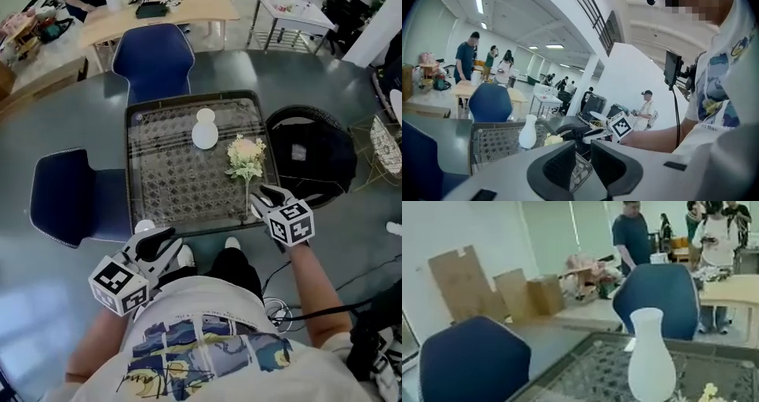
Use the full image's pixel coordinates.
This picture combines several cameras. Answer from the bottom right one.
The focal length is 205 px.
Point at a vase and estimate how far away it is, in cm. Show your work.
Pixel: (647, 359)
Endpoints: (631, 356), (671, 356)
Size in pixels = 671 − 631 = 40 px
Real size ≈ 7.9 cm
Distance = focal length × real size / size in pixels = 205 × 7.9 / 40 = 40.5 cm
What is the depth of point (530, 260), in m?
3.759
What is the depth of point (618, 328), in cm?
265.4
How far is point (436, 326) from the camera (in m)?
2.383
